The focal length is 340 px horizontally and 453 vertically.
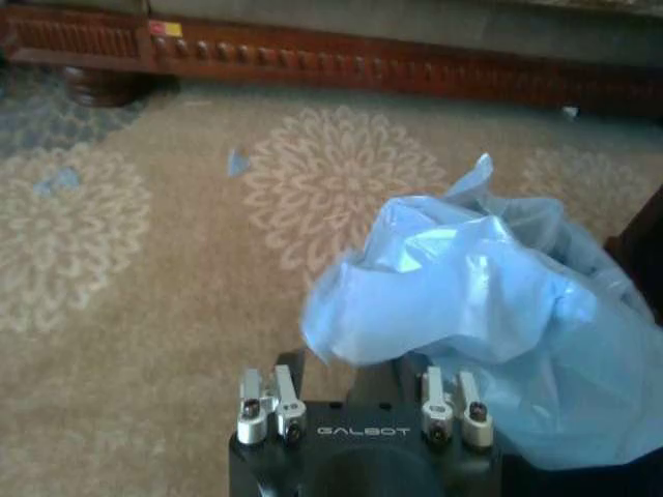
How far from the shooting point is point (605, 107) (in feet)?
2.805

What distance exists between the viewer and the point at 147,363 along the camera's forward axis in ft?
1.539

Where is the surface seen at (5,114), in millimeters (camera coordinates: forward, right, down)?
(681, -670, -209)

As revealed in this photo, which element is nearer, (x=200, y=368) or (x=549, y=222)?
(x=549, y=222)

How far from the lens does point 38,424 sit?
1.358 ft

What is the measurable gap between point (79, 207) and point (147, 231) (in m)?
0.128

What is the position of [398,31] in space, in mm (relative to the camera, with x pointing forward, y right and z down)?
(708, 129, -347)

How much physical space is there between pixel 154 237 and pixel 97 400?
0.217m

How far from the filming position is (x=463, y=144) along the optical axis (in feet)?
2.766

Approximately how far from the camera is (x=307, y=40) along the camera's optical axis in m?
0.689

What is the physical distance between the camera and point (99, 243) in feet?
1.831

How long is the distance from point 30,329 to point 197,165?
0.336m

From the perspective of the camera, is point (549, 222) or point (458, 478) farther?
point (549, 222)

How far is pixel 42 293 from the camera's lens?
50.0cm

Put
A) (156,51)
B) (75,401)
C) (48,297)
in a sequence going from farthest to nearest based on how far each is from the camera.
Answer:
(156,51) → (48,297) → (75,401)

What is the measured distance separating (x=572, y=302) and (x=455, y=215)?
9.3 centimetres

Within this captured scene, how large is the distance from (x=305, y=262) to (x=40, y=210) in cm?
45.7

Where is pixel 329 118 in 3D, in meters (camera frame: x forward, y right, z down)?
(0.825, -0.017, -0.244)

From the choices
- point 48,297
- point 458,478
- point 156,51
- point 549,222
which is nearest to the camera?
point 458,478

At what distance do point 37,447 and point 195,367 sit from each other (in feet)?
0.599

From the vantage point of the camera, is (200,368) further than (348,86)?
No

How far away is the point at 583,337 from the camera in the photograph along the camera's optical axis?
19.7 cm

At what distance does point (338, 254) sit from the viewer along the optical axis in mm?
611
